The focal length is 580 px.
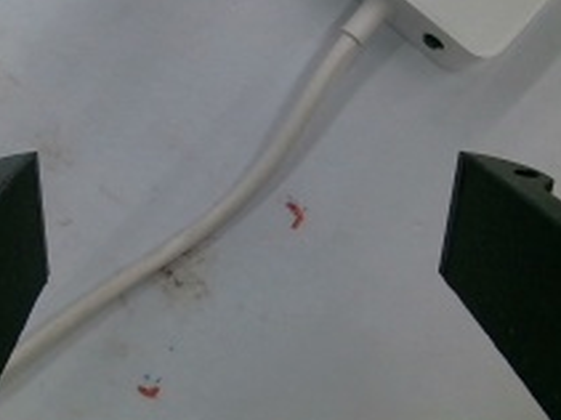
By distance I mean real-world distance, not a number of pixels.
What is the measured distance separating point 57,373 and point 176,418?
54mm

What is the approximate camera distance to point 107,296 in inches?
9.17

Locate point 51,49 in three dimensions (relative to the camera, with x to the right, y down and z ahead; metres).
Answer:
(-0.094, -0.066, 0.224)

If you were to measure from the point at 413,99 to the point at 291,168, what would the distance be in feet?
0.182

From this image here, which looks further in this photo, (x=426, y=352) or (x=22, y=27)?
(x=426, y=352)

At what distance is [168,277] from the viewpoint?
0.237 metres

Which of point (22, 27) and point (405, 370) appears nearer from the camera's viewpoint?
point (22, 27)

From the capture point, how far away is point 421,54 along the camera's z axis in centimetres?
23.6

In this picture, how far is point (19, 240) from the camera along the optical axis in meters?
0.093

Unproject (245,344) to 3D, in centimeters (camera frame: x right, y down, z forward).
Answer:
(-1.5, 5.5, 24.2)

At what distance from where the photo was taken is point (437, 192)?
0.795ft

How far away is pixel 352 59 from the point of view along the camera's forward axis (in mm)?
234

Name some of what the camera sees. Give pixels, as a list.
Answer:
- round white cable (256, 184)

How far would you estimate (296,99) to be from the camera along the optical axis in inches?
9.21

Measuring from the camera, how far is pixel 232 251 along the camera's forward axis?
238mm

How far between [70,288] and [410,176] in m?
0.147
